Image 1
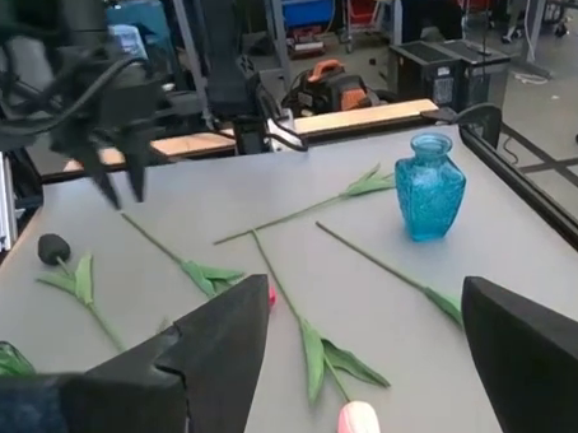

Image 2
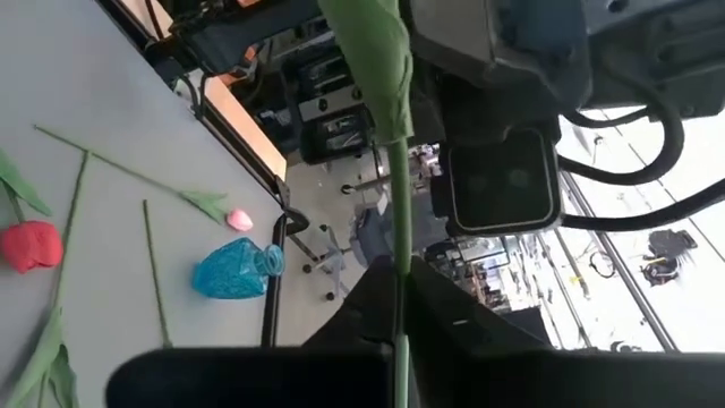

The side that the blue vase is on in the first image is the right.
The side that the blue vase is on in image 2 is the left.
